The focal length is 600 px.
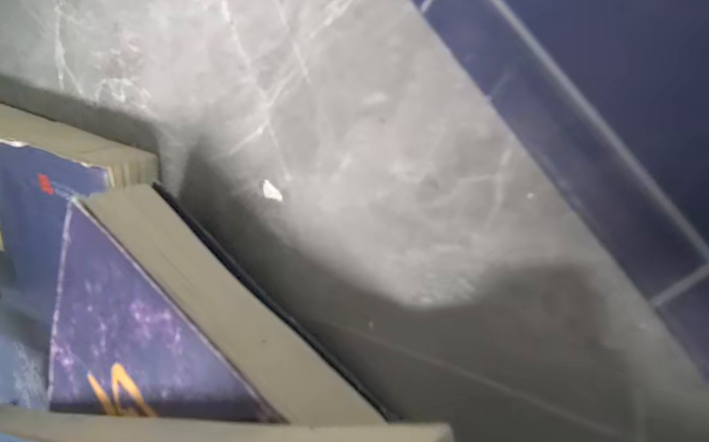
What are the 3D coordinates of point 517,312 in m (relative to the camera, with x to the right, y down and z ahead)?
(0.027, 0.014, 0.098)

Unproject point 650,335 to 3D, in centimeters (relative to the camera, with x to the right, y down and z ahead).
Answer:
(4.2, 1.5, 8.5)

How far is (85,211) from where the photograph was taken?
5.03 inches

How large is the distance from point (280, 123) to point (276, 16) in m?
0.02

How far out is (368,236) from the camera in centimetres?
11.5

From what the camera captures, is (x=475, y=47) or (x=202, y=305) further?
(x=202, y=305)

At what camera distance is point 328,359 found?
12.8 centimetres

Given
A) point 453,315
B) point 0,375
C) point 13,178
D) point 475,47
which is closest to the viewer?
point 475,47

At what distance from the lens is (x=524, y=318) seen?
3.83 inches

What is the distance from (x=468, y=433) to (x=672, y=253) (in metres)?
0.05

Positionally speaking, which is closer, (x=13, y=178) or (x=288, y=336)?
(x=288, y=336)

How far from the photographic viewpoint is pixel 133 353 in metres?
0.13

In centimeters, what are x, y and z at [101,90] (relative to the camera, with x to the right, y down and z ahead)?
(-7.2, -3.5, 17.0)

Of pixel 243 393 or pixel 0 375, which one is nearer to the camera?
pixel 243 393

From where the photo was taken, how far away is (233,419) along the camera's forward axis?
113 millimetres

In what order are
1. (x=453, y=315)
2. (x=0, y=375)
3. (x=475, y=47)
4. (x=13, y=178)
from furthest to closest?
1. (x=0, y=375)
2. (x=13, y=178)
3. (x=453, y=315)
4. (x=475, y=47)

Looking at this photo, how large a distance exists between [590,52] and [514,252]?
3.3cm

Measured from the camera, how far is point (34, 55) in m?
0.19

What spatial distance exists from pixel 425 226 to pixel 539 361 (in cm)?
2.8

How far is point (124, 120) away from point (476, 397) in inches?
4.61

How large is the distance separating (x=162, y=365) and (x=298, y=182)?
45 millimetres

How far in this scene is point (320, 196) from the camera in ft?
0.40

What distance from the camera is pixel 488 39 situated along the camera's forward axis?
83 mm
